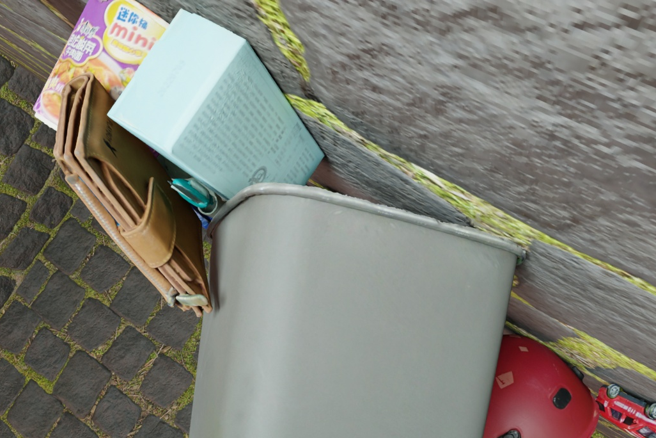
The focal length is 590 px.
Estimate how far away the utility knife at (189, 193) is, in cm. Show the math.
Edges: (172, 178), (208, 206)
True size across the line of sight ~ 2.8 cm
Apparent size = sqrt((208 - 172)**2 + (206 - 178)**2) = 46 px
Distance from the camera = focal length * true size / apparent size = 590 * 2.8 / 46 = 35.9 cm
